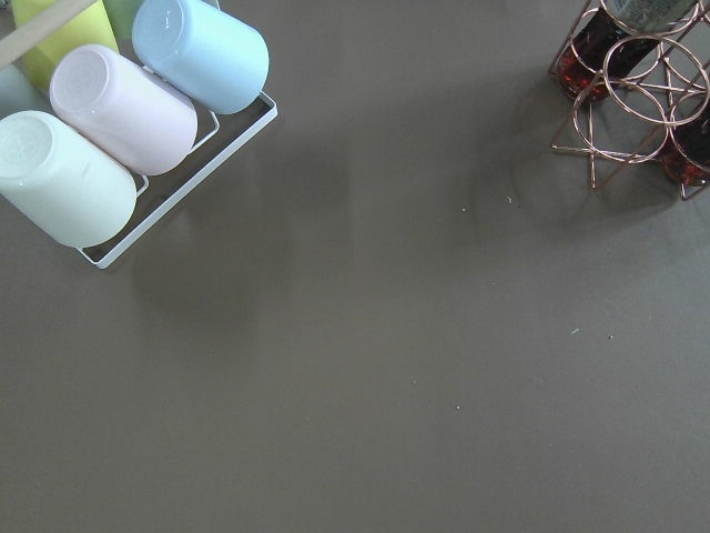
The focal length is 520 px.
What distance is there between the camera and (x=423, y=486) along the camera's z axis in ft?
1.374

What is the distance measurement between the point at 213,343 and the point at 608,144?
43.0 centimetres

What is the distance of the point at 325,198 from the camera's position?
1.620 ft

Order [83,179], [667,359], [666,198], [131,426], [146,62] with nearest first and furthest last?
[83,179] → [146,62] → [131,426] → [667,359] → [666,198]

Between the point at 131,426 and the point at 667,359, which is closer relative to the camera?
the point at 131,426

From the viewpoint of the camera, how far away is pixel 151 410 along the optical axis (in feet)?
1.414

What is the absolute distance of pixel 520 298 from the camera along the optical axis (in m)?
0.469

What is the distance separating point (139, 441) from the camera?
1.389 ft

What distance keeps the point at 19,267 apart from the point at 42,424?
0.144 metres

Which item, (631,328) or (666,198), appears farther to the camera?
(666,198)

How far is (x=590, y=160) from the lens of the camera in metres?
0.513

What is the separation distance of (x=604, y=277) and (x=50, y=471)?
1.656 ft

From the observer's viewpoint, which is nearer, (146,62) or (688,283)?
(146,62)

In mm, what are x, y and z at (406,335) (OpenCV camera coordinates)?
(45, 59, 456)

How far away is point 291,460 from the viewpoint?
1.386 ft

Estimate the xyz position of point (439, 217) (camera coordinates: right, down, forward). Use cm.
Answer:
(8.0, -5.0, 49.1)

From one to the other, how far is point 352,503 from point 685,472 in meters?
0.278

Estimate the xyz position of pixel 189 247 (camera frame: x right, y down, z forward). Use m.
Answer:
(-0.153, -0.021, 0.475)

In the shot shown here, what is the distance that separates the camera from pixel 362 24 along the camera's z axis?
1.821ft

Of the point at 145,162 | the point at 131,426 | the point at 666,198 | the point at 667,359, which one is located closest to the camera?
the point at 145,162

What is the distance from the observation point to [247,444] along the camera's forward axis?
42.5 centimetres

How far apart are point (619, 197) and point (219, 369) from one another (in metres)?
0.410

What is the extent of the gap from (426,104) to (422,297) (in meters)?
0.203
